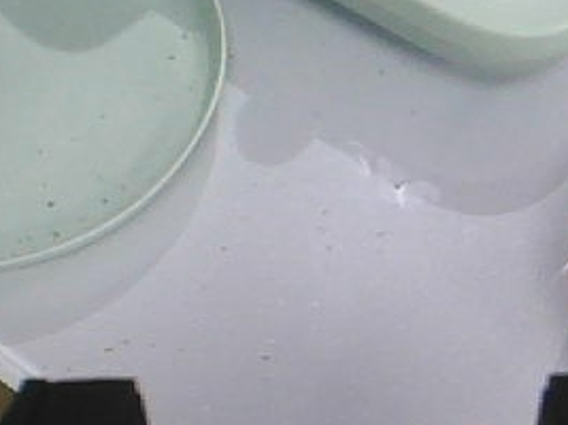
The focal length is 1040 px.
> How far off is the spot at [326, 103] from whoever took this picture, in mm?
Depth: 428 mm.
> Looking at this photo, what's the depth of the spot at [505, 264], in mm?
Estimated at 395 mm.
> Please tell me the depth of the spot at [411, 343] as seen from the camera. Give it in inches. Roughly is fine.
The spot at [411, 343] sits about 15 in away.
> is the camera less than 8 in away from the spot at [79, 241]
no
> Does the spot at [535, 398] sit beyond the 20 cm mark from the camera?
yes
